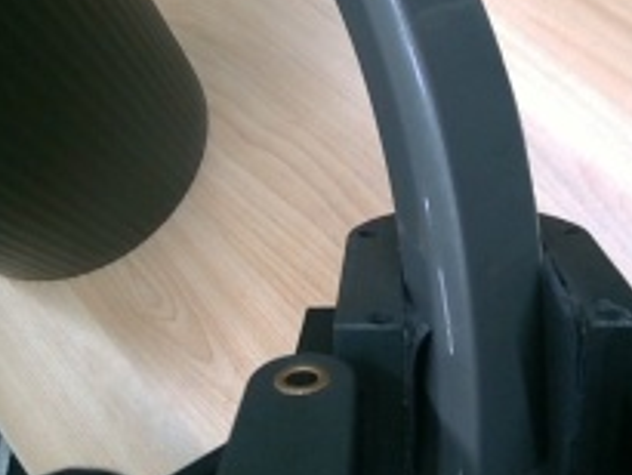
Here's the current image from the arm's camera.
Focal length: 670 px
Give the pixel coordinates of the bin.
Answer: (41, 131)
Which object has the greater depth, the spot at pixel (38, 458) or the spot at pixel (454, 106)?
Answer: the spot at pixel (38, 458)
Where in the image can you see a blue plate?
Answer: I can't see the blue plate here.
